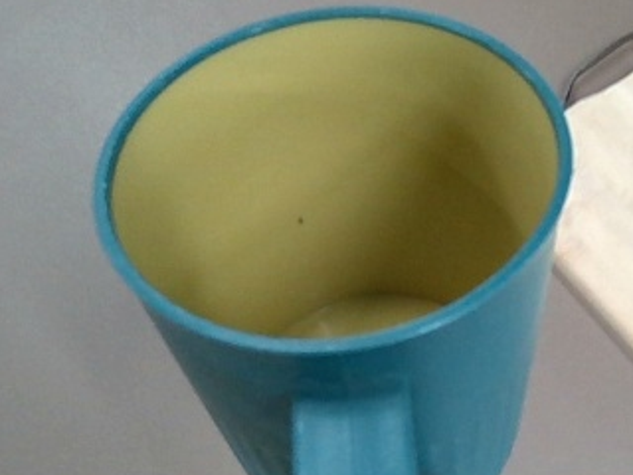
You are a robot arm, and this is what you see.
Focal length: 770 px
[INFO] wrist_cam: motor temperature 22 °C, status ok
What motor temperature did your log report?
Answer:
22 °C
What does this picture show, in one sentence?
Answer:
It shows a close view into a blue mug with a yellow inside, against a plain grey background.
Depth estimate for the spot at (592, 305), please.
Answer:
16.3 inches
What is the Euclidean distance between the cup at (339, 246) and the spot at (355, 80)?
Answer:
2.0 inches
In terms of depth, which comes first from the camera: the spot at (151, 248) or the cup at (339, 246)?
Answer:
the spot at (151, 248)
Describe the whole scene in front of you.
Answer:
A blue mug with a yellow interior fills most of the view, seen from above at an angle with its handle towards the bottom of the picture. There is a small dark speck on the inside wall, and the mug looks otherwise empty. Behind it is a plain grey surface, with a pale, light-coloured surface and part of a dark grey object at the right edge.
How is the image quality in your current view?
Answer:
The image is somewhat soft and grainy, with fairly dim lighting.
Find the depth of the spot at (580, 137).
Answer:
17.4 inches
